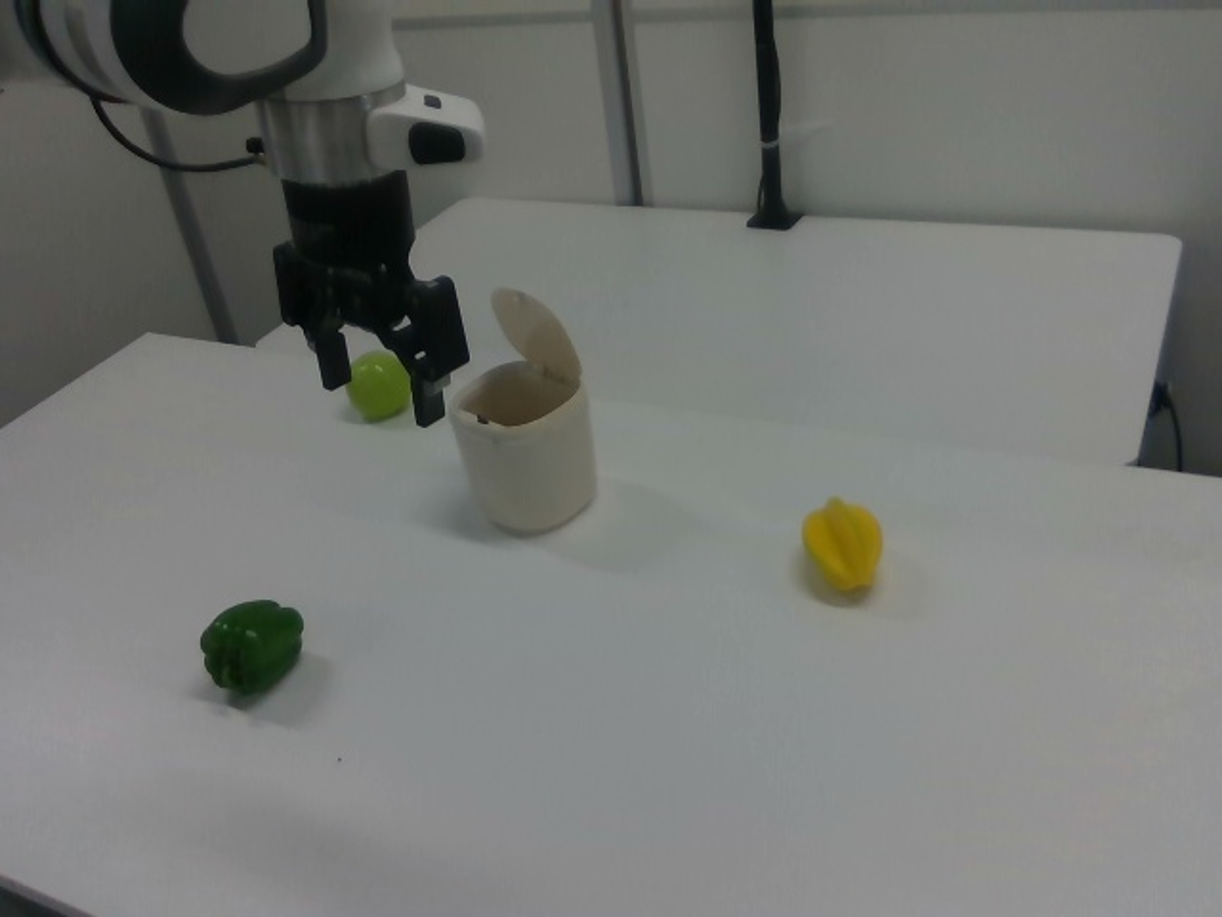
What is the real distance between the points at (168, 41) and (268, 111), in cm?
10.4
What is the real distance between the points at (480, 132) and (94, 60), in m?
0.208
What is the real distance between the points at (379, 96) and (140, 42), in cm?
14.1
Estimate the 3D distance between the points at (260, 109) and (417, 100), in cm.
8.9
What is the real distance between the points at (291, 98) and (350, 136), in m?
0.038
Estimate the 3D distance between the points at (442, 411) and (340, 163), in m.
0.175
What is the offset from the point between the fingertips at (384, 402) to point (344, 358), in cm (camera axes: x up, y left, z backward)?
3.2, 3.2, -1.8
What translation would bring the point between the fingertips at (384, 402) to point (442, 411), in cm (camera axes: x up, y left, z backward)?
-0.8, -4.4, 3.4
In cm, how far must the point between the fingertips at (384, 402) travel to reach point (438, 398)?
6.0
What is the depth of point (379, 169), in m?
0.675
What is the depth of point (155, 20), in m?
0.548
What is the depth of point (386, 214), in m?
0.699
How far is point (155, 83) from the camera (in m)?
0.566
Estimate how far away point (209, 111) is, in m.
0.593
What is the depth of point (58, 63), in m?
0.610
